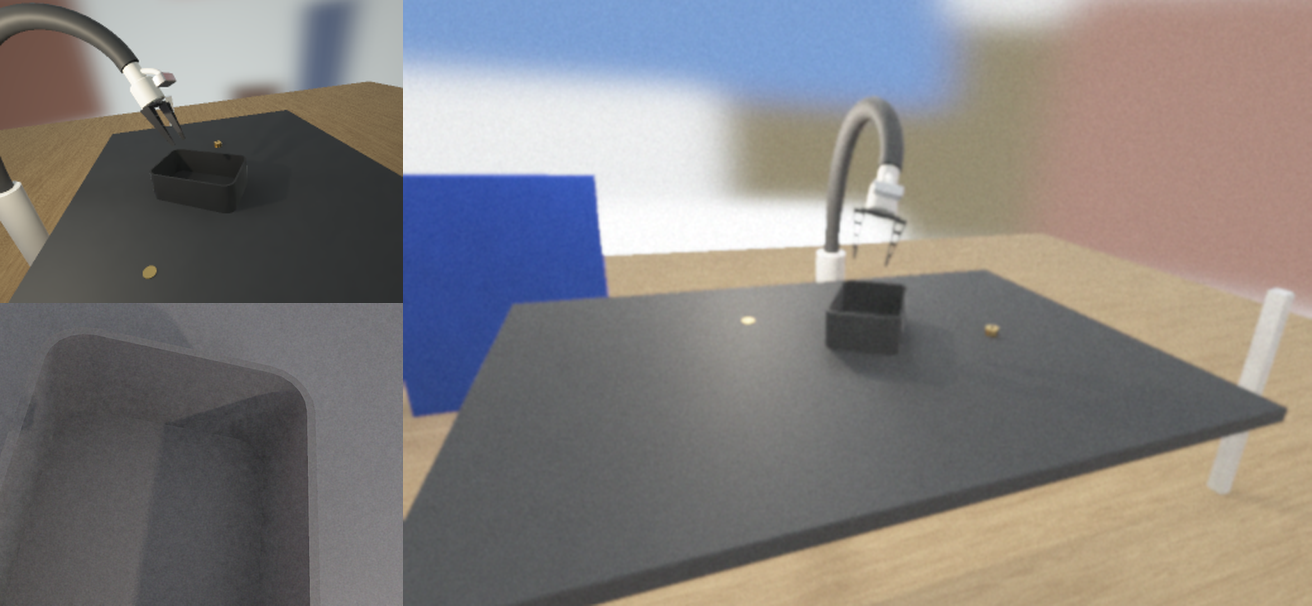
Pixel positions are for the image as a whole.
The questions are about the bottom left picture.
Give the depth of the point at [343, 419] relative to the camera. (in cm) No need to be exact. 37 centimetres.
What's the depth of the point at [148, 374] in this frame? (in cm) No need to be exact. 28 centimetres.
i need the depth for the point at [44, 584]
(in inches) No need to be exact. 10 inches.
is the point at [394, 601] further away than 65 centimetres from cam No.
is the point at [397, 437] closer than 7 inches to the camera No.
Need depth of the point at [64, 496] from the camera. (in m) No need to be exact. 0.29 metres.
